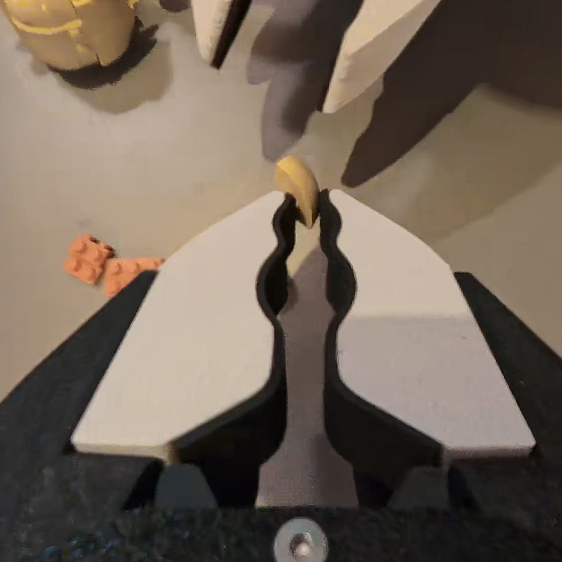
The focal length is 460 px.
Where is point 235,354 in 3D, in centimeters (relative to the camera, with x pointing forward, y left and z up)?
(7.8, 0.7, -1.1)

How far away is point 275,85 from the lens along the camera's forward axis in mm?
205

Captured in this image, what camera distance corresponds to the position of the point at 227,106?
207mm

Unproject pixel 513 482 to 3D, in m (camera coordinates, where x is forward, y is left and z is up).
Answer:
(0.060, -0.030, -0.025)

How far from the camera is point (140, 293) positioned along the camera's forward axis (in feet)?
0.30

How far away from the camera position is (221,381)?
0.244 ft

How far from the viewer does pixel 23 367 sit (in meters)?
0.20

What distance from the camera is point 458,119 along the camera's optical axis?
0.633 feet

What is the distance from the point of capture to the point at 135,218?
0.21 meters

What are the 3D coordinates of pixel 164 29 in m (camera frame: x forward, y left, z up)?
(0.215, 0.056, 0.123)

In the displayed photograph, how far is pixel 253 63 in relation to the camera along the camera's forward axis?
0.21m

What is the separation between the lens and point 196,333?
8.2cm
